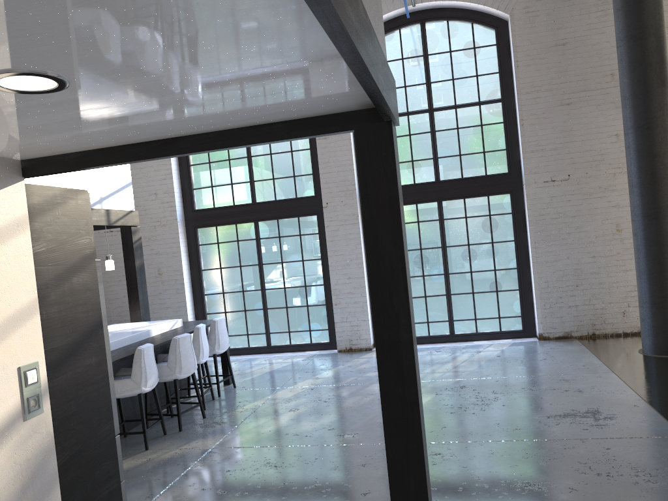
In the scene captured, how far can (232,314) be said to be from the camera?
978 centimetres

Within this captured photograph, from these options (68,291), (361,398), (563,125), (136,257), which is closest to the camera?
(68,291)

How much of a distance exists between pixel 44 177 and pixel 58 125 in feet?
13.6

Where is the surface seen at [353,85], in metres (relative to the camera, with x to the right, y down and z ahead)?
(0.07, -0.63, 2.10)

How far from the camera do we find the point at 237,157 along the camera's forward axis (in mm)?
9626

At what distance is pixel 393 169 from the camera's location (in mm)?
2347

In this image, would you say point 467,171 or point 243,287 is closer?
point 467,171

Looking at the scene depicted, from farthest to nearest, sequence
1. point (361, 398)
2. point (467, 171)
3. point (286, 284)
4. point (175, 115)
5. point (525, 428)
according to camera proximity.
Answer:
1. point (286, 284)
2. point (467, 171)
3. point (361, 398)
4. point (525, 428)
5. point (175, 115)

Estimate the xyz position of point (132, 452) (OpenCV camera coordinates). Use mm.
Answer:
(-1843, 1767, 5296)

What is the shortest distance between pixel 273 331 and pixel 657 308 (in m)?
5.63

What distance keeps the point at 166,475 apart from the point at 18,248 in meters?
2.59

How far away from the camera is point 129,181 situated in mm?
7475

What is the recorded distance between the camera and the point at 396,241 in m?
2.36

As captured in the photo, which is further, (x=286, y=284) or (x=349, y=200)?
(x=286, y=284)

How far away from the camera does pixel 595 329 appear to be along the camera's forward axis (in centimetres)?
829

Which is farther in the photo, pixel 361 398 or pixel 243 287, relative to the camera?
pixel 243 287

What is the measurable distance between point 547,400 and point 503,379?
35.8 inches

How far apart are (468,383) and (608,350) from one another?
87.2 inches

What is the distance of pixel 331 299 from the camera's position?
9352 millimetres

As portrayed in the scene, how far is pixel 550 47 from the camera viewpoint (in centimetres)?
823

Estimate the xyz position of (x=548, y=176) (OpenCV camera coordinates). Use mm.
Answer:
(3094, -1194, 8325)

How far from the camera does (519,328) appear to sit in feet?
28.9

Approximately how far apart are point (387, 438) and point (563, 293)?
6.72 m
